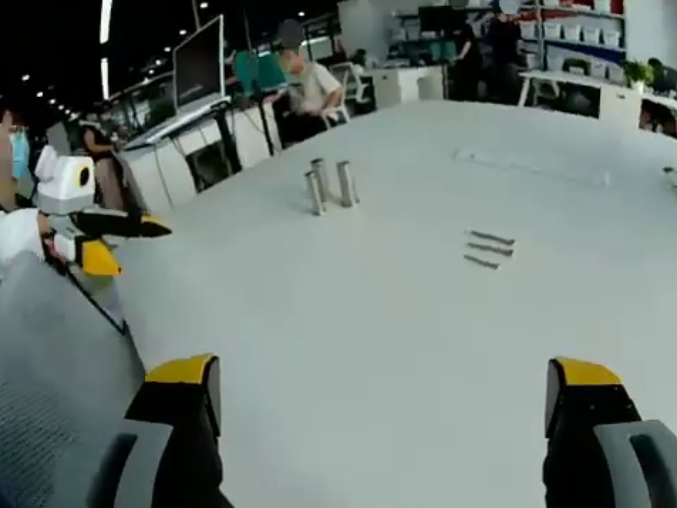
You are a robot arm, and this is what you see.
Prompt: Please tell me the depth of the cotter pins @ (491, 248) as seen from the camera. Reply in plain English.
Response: Maybe 10.6 inches.

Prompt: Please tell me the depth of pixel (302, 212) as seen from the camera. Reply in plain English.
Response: Maybe 15.2 inches.

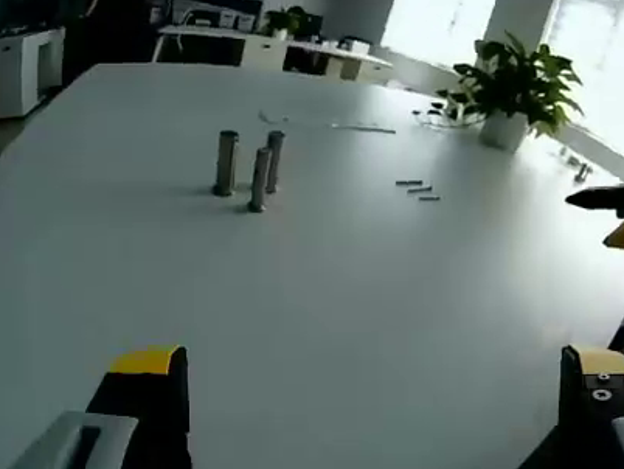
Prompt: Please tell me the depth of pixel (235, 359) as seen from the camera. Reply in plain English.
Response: Maybe 7.5 inches.

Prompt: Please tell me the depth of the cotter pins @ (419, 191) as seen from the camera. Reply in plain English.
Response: Maybe 16.2 inches.

